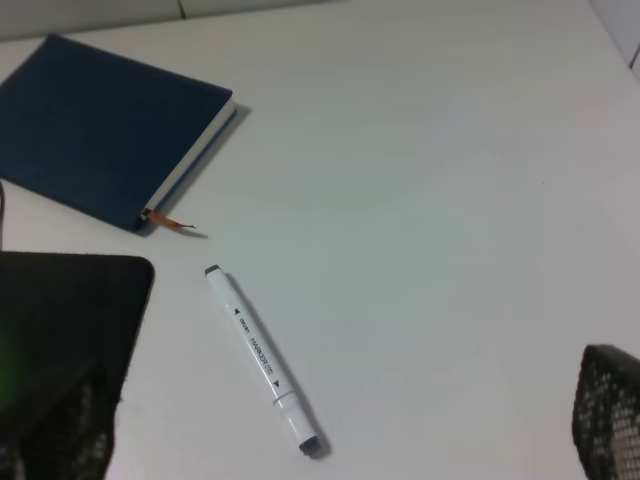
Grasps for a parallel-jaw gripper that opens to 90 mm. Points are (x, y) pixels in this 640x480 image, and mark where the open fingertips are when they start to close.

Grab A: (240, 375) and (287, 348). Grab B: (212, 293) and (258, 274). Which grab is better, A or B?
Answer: A

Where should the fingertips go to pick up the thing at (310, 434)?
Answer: [[237, 367], [283, 342]]

